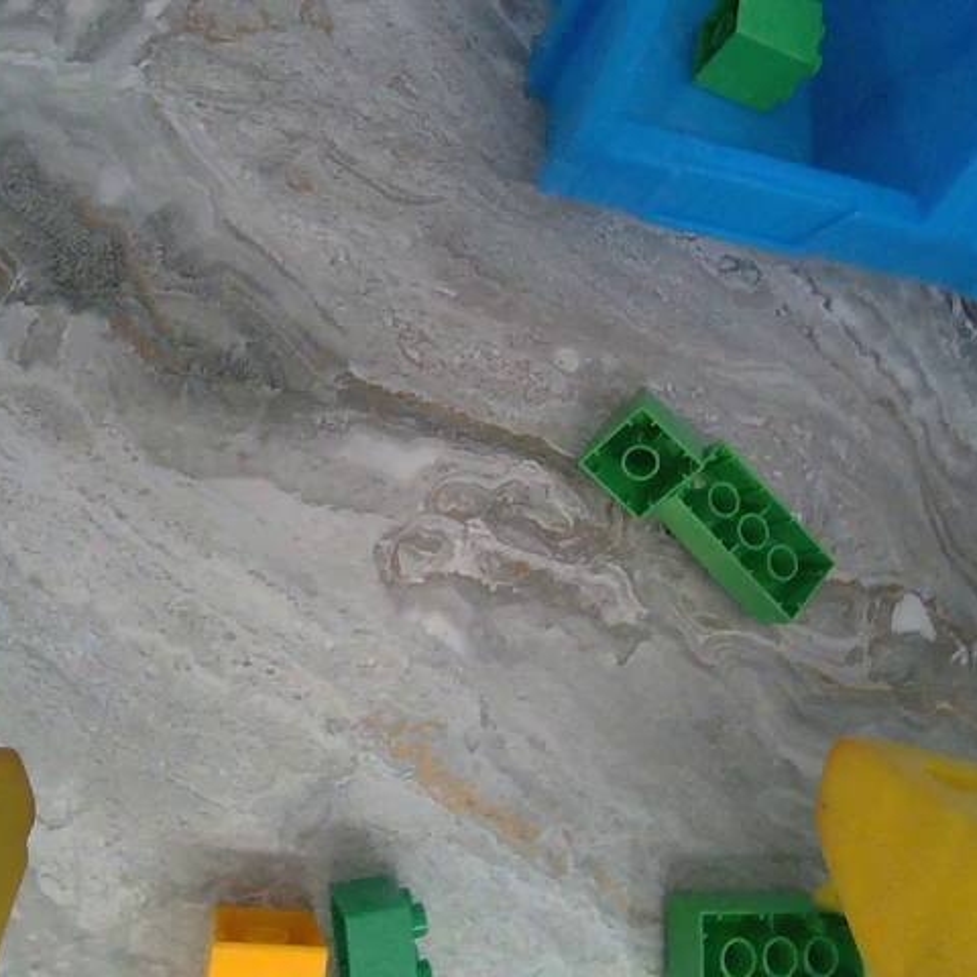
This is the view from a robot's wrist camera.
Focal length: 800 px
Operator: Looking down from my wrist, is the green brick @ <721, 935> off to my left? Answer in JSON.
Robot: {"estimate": false}
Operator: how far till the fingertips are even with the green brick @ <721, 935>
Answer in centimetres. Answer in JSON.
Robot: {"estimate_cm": 10.6}
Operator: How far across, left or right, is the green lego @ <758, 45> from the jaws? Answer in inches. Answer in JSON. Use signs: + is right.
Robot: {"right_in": 5.3}
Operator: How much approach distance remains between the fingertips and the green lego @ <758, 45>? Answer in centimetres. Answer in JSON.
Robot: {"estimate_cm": 29.6}
